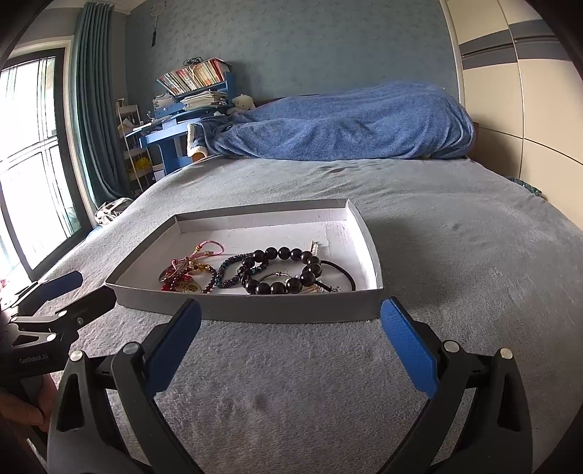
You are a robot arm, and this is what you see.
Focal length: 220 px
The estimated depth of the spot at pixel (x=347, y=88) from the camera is 1386 millimetres.
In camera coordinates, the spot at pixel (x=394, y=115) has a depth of 799 millimetres.
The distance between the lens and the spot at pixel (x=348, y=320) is 173 millimetres.
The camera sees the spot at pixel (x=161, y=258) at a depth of 296 millimetres.
